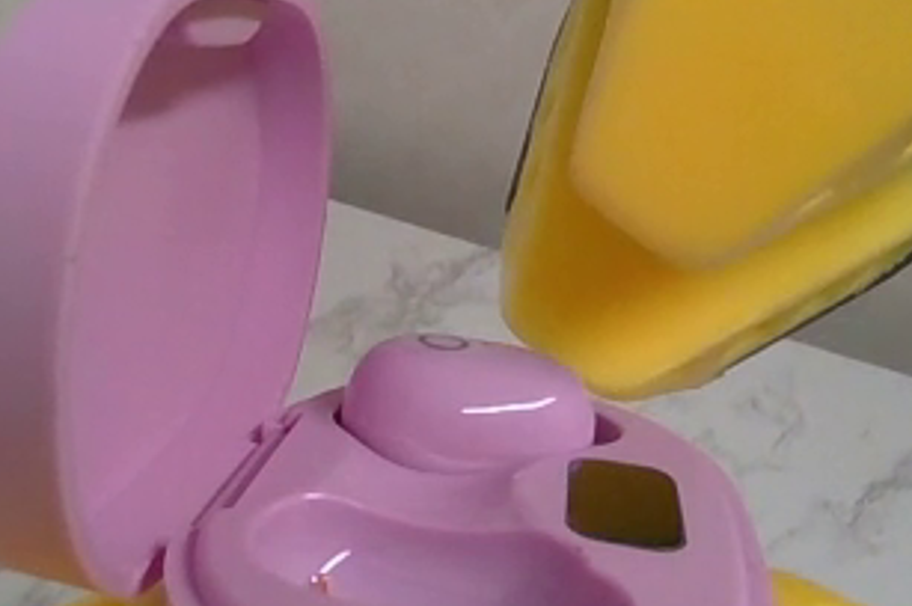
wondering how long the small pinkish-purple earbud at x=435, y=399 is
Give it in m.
0.021 m.
